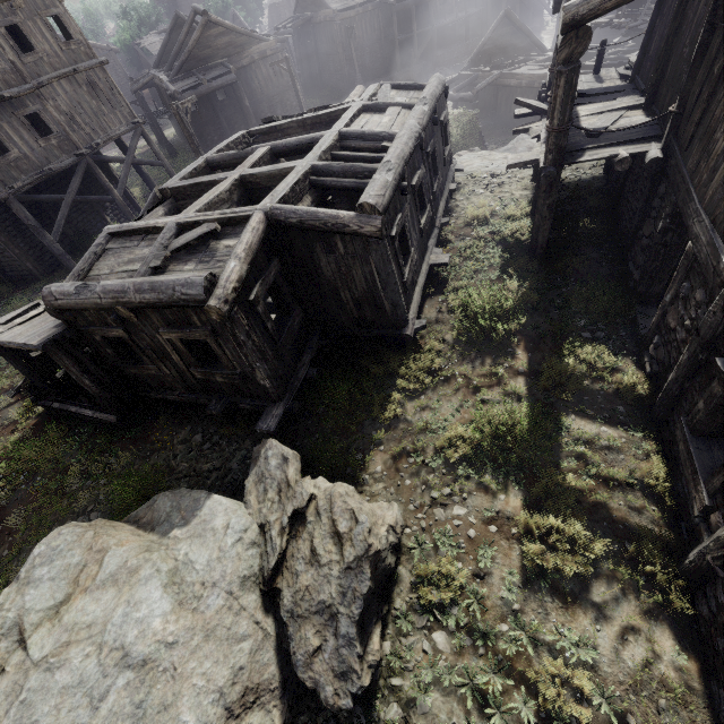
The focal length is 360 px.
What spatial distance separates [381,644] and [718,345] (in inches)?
238

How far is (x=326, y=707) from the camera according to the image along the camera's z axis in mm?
4352

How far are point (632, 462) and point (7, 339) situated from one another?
12.7 metres

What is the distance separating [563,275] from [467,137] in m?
18.6

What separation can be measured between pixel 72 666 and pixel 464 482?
5725mm

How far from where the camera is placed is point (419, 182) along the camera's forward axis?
9.27m

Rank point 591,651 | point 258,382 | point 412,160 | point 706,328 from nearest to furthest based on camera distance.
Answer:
point 591,651
point 706,328
point 258,382
point 412,160

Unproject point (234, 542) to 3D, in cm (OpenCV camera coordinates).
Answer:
(-191, 271, 543)

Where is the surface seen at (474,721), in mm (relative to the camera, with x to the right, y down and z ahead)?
(1345, 4290, 4324)

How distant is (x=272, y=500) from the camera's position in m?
5.93

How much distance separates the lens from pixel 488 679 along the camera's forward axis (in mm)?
4527

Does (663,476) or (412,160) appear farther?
(412,160)

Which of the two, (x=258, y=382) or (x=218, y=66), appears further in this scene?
(x=218, y=66)

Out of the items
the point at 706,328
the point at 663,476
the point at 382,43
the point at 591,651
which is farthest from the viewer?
the point at 382,43

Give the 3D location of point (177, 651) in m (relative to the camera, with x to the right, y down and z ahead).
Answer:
(-2.29, 3.57, 4.48)

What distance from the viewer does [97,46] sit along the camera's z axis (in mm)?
42656

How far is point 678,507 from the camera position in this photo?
17.1 feet

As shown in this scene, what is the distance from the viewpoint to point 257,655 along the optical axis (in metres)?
4.79

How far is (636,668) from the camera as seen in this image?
4340 millimetres

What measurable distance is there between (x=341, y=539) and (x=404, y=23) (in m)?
49.4

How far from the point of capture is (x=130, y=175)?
1298 inches

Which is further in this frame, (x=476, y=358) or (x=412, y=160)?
(x=412, y=160)

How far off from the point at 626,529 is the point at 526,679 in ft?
8.13
